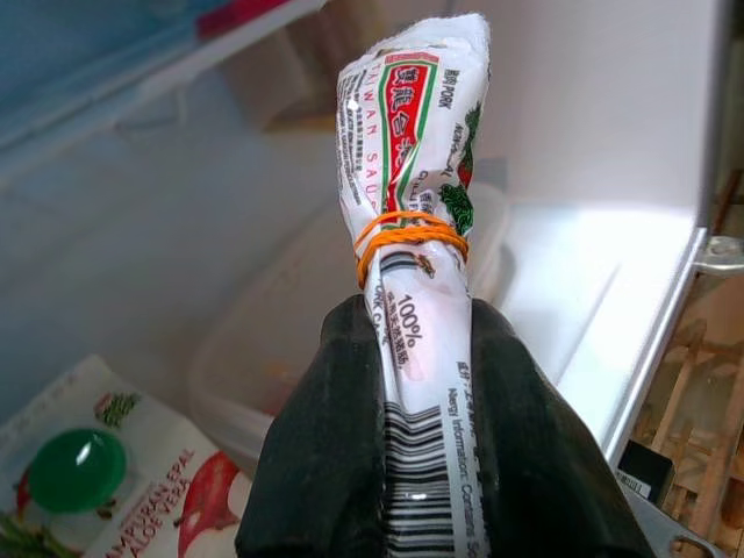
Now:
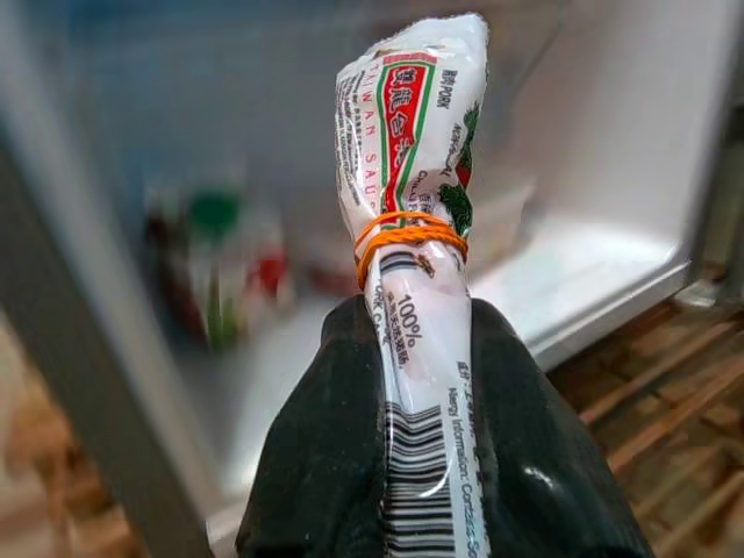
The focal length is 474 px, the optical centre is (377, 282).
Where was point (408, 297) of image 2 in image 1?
moved
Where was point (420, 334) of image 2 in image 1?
moved
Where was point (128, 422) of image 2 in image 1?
out of view
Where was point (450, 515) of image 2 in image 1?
moved
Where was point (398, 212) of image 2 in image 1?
moved
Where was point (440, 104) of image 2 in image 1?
moved
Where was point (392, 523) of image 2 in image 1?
on the gripper
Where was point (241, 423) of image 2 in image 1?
out of view
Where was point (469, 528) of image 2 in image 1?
moved
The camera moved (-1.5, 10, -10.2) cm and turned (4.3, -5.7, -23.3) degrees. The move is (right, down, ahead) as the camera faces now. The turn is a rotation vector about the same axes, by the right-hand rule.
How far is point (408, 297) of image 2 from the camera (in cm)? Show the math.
Match in image 1: it moved, so can't triangulate
Depth by eye ≈ 7.5 cm
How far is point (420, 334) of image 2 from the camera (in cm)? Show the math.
Match in image 1: it moved, so can't triangulate
Depth by eye ≈ 7.1 cm
